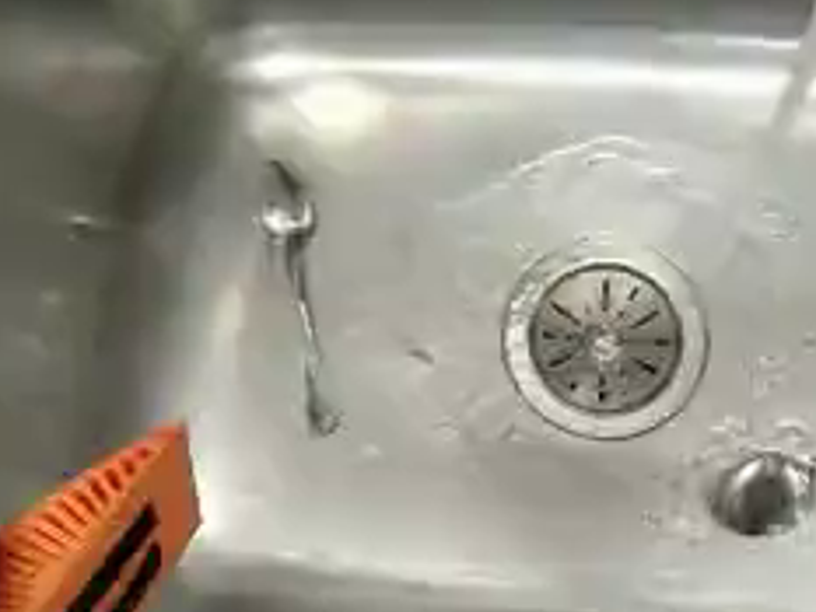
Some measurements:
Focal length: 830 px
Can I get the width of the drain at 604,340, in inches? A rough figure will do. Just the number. 4
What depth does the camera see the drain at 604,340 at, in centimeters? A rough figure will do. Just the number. 45
